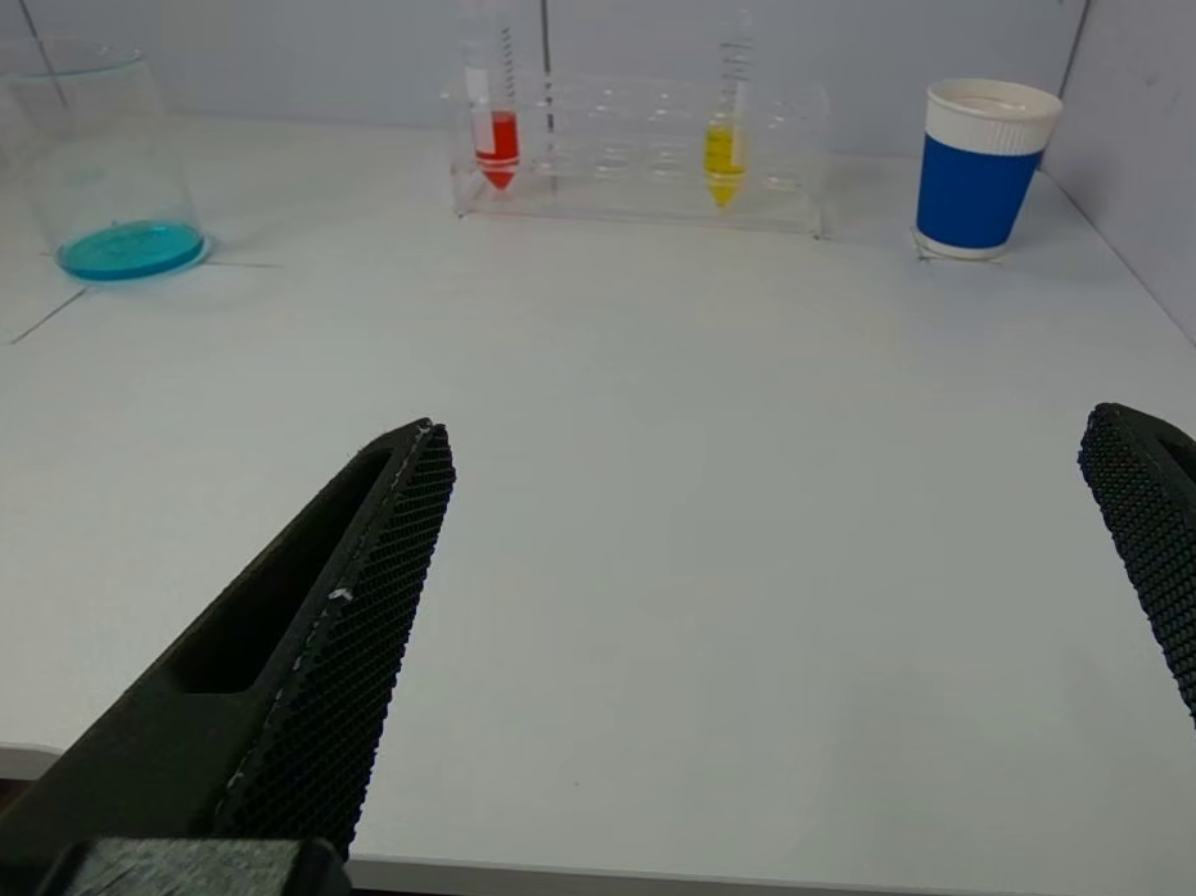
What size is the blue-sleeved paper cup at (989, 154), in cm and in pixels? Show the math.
True size ~ 10.9 cm
Endpoints: (980, 258), (996, 81)
Size in pixels = sqrt((996 - 980)**2 + (258 - 81)**2) = 178 px
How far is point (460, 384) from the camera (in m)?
0.38
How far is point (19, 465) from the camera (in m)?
0.32
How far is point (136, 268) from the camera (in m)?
0.44
